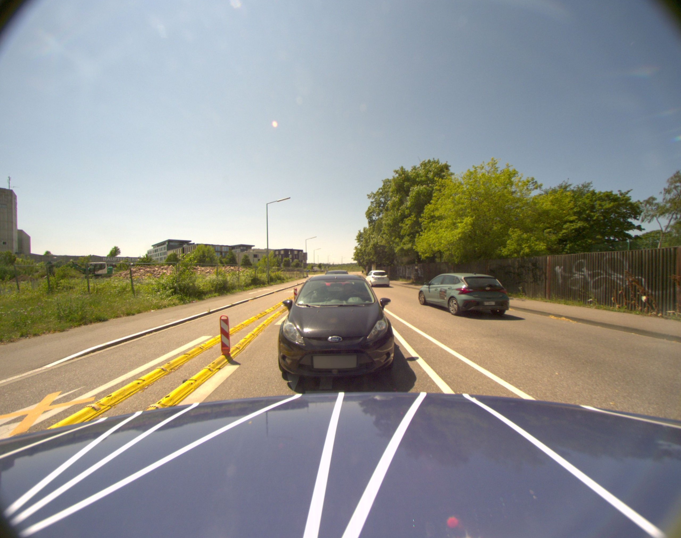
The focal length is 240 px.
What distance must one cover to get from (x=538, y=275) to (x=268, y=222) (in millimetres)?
21720

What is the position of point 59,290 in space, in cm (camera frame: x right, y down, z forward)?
(-1753, 132, 1516)

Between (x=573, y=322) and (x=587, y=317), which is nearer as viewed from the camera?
(x=573, y=322)

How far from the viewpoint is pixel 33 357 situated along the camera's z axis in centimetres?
491

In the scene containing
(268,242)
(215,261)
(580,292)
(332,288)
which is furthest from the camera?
(215,261)

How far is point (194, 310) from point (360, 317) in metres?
9.39

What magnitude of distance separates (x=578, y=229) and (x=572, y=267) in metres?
54.5

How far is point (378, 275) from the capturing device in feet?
69.1

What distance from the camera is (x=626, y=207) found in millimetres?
45468

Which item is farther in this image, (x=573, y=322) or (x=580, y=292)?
(x=580, y=292)

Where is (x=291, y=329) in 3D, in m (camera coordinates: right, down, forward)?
(-0.68, 0.83, 3.35)

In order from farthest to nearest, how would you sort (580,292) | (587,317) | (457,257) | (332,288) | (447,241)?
(457,257) → (447,241) → (580,292) → (587,317) → (332,288)

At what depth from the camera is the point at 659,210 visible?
154 ft

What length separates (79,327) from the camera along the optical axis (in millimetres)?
6895

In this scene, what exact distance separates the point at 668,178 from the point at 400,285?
6425 cm

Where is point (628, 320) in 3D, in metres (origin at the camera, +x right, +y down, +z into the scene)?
(8.67, 1.55, 7.23)

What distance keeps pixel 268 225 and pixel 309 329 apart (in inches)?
910

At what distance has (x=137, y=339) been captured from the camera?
19.8 feet

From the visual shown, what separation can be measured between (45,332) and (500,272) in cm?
1835

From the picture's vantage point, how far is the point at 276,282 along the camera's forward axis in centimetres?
2849

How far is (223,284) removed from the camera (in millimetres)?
16120

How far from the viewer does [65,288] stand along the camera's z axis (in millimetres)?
15262

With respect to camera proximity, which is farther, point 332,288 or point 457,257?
point 457,257
